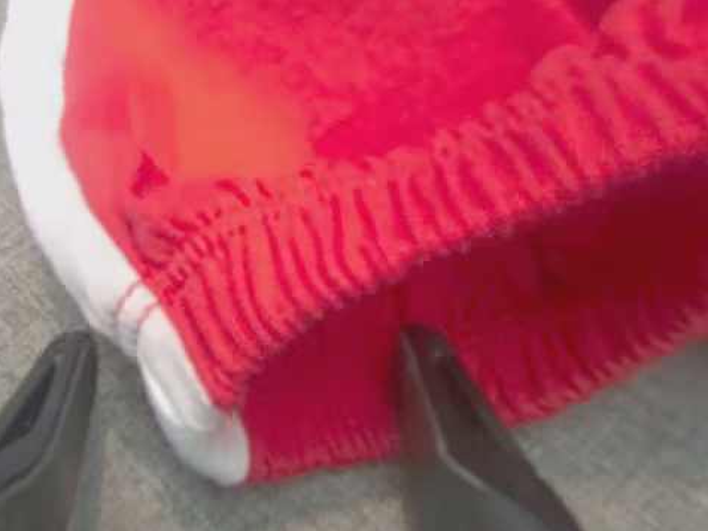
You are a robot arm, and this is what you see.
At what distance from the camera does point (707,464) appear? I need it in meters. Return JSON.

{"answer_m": 0.108}

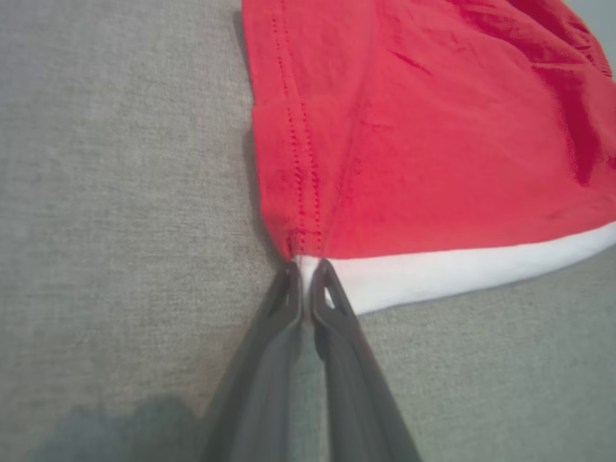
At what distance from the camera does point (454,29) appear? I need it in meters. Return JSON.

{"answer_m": 0.208}

